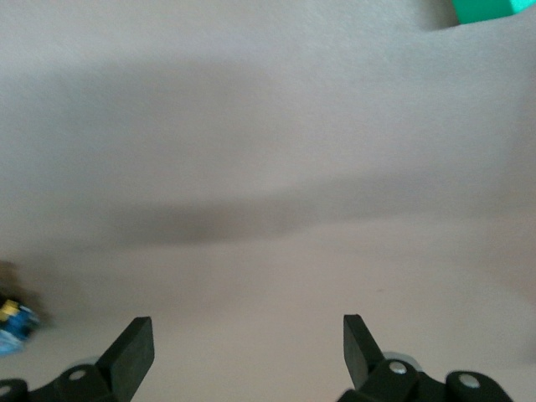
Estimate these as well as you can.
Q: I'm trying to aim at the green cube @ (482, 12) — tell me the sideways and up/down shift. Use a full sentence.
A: To center the green cube @ (482, 12) on the tool axis, the gripper moves 0.135 m right and 0.166 m up.
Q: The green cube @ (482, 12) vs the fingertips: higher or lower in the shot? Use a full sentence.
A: The green cube @ (482, 12) is higher in the shot.
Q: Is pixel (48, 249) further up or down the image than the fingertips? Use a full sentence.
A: In the image, pixel (48, 249) appears further up.
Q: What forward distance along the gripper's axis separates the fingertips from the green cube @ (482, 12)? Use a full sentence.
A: The approach-axis offset between the TCP and the green cube @ (482, 12) is 0.041 m.
